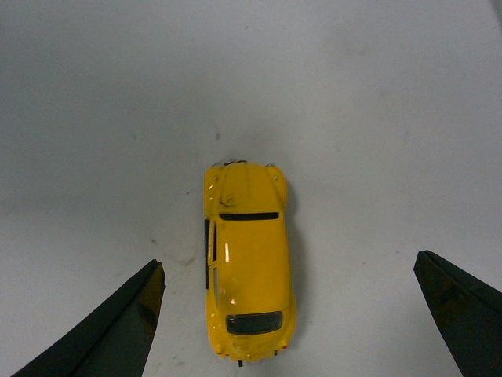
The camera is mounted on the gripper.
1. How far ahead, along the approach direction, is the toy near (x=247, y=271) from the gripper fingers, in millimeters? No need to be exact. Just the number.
29
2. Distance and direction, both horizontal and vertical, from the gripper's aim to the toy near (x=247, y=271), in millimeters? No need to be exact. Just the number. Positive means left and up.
+10, -32
